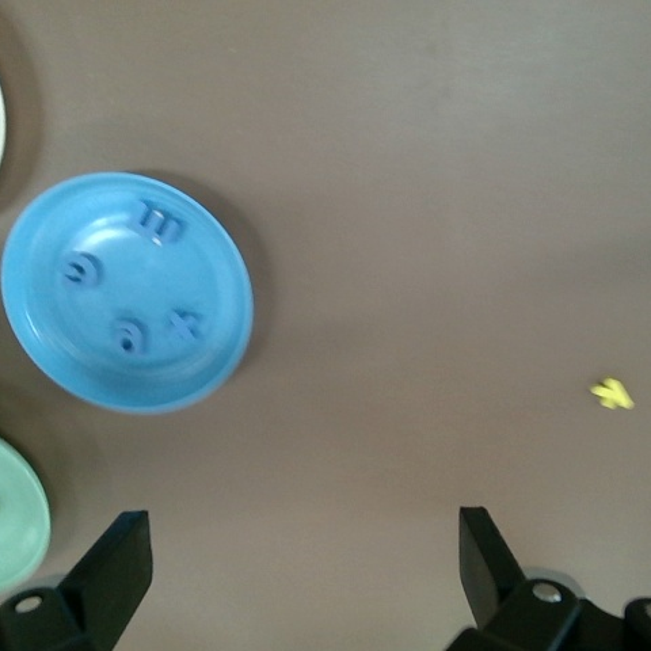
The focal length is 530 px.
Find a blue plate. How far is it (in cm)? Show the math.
Location: (126, 288)
Endpoints: (18, 220), (236, 365)
Size in pixels = sqrt((236 - 18)^2 + (365 - 220)^2) = 262 px
True size: about 20.0 cm
Distance = focal length * true size / size in pixels = 530 * 20.0 / 262 = 40.5 cm
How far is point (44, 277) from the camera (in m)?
0.426
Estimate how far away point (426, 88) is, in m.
0.395
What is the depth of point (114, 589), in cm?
12.5
